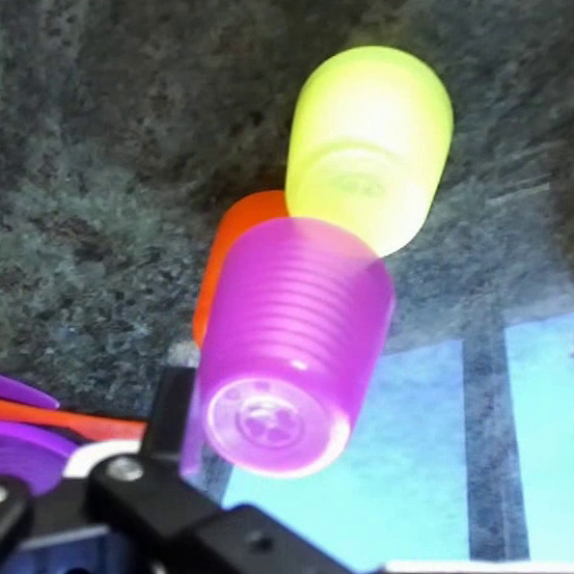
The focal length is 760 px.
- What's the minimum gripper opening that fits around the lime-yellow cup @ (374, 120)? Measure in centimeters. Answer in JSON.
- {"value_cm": 6.9}
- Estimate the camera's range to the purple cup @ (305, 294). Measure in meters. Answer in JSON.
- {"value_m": 0.272}
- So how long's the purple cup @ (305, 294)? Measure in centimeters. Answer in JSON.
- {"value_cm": 9.9}
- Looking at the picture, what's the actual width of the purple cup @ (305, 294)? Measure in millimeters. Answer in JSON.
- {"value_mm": 62}
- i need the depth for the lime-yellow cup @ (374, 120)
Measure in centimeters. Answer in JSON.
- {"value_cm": 29.9}
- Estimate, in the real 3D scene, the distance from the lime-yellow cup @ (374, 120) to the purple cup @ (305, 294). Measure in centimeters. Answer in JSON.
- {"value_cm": 7.9}
